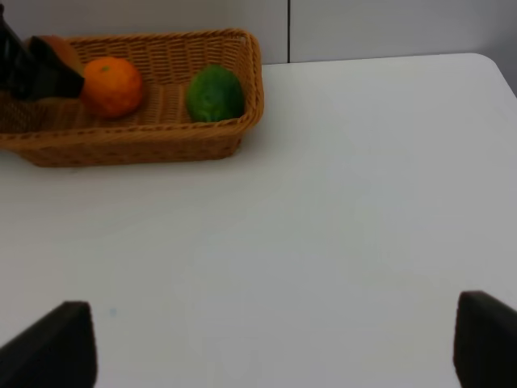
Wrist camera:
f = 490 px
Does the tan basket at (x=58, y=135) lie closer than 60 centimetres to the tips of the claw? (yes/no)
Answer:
Yes.
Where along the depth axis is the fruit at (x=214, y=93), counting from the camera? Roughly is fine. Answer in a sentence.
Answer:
The fruit at (x=214, y=93) sits 51 centimetres from the camera.
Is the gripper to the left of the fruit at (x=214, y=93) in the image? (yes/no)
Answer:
No.
